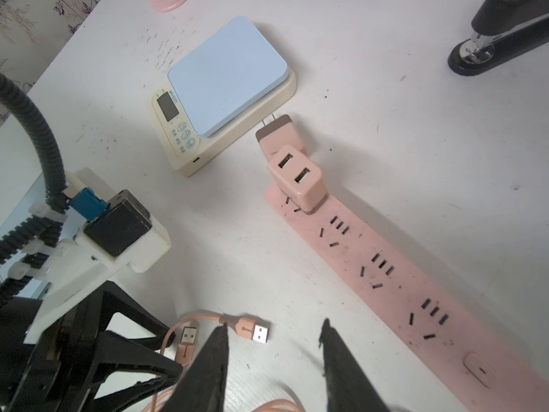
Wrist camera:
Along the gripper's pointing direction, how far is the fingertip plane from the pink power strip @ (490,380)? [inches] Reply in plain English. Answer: For the fingertips to be even with the pink power strip @ (490,380), the arm must advance 1 inch.
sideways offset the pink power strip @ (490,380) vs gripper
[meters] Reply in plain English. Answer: The lateral move that lines the hand up with the pink power strip @ (490,380) is 0.13 meters to the right.
